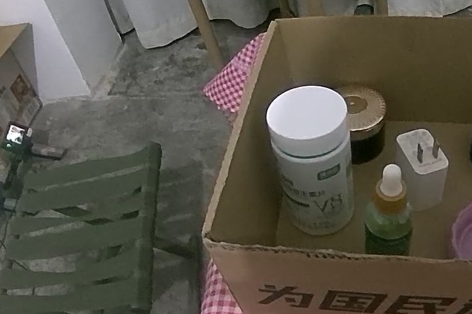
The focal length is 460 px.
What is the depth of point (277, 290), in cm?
28.4
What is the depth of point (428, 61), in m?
0.370
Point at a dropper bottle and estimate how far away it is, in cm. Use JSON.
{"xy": [388, 213], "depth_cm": 30.7}
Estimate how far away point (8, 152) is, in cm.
133.1
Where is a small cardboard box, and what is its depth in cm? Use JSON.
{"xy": [446, 76], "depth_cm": 37.6}
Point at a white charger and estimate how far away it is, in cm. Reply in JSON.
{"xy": [422, 160], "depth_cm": 34.4}
